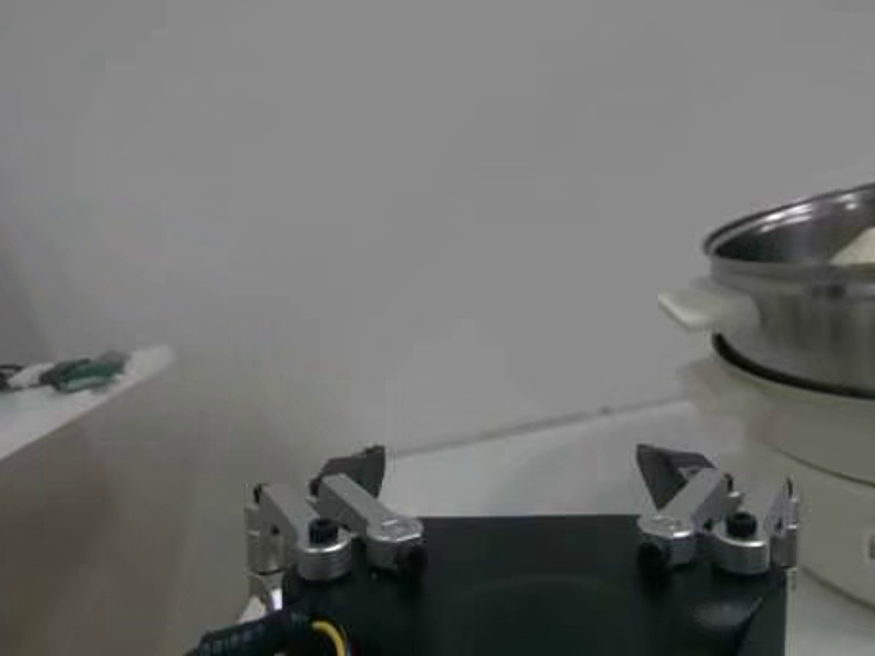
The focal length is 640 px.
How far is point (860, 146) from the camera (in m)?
0.67
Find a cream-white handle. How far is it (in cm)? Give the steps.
Location: (710, 309)
Opposite edges: (661, 305), (755, 305)
Size in pixels = 755 - 661 = 94 px
Real size ≈ 6.2 cm
Distance = focal length · real size / size in pixels = 640 · 6.2 / 94 = 42.2 cm
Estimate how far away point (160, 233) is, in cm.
74.1
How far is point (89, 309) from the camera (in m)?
0.77
